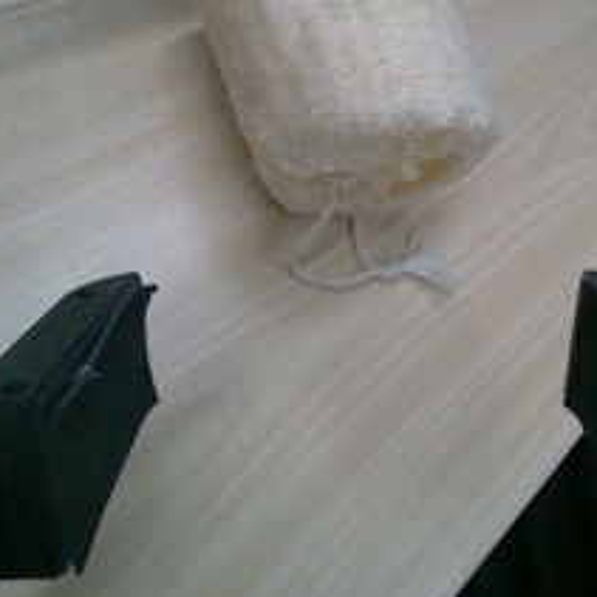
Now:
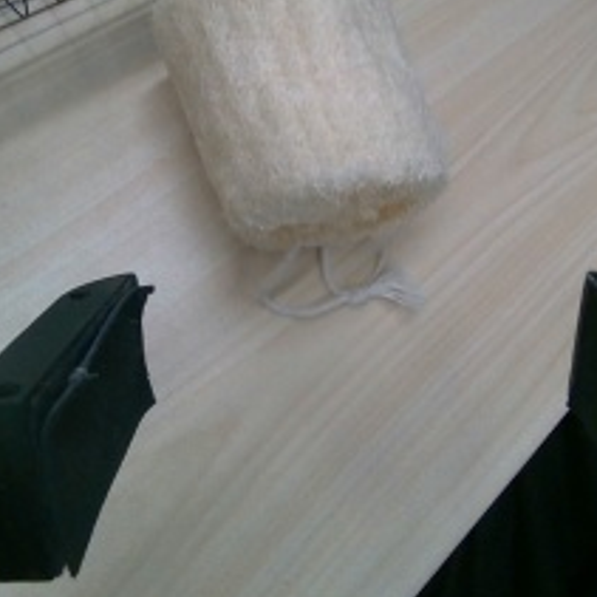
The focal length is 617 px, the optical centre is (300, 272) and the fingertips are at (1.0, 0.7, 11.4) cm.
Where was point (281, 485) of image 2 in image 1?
[306, 465]
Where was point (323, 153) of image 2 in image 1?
[370, 86]
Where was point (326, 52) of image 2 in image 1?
out of view
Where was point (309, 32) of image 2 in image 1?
out of view
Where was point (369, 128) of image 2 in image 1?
[419, 65]
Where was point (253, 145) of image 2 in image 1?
[293, 80]
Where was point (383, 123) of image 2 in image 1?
[433, 60]
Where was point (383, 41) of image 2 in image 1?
out of view
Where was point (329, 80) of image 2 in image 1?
[378, 13]
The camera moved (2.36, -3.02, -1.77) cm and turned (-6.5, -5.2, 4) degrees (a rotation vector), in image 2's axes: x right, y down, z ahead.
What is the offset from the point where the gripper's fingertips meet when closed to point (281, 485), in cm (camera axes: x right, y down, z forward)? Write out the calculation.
In image 1: (306, 465)
Lens distortion: small
Corrected for the turn = (306, 465) rotated by (6.5, 5.2, -4) degrees = (372, 389)
Parallax in y = 389 − 485 = -96 px
Pixels from centre = 389 − 272 = 117 px
Depth = (focal length × move down − pixels from centre × move ahead) / parallax = (617 × (-3.02) − 117 × (-1.77)) / (-96) = (-1863.34 − (-207.09)) / (-96) = -1656.25 / (-96) = 17.3 cm
Right of the camera = (x − centre x) × depth / focal length = (281 − 300) × 17.3 / 617 = -0.5 cm
Down from the camera = (y − centre y) × depth / focal length = (485 − 272) × 17.3 / 617 = 6.0 cm
Offset = (right, down, depth) − fingertips = (-0.5, 6.0, 17.3) − (1.0, 0.7, 11.4) = (-1.5, 5.3, 5.9) cm
Is that point where the fingertips would close? no
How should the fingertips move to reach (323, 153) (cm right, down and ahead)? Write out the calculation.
In image 1: (370, 86)
Lens distortion: small
Corrected for the turn = (370, 86) rotated by (6.5, 5.2, -4) degrees = (415, -3)
Parallax in y = -3 − 153 = -156 px
Pixels from centre = -3 − 272 = -275 px
Depth = (focal length × move down − pixels from centre × move ahead) / parallax = (617 × (-3.02) − (-275) × (-1.77)) / (-156) = (-1863.34 − 486.75) / (-156) = -2350.09 / (-156) = 15.1 cm
Right of the camera = (x − centre x) × depth / focal length = (323 − 300) × 15.1 / 617 = 0.6 cm
Down from the camera = (y − centre y) × depth / focal length = (153 − 272) × 15.1 / 617 = -2.9 cm
Offset = (right, down, depth) − fingertips = (0.6, -2.9, 15.1) − (1.0, 0.7, 11.4) = (-0.4, -3.6, 3.7) cm
Is that point where the fingertips would close? no
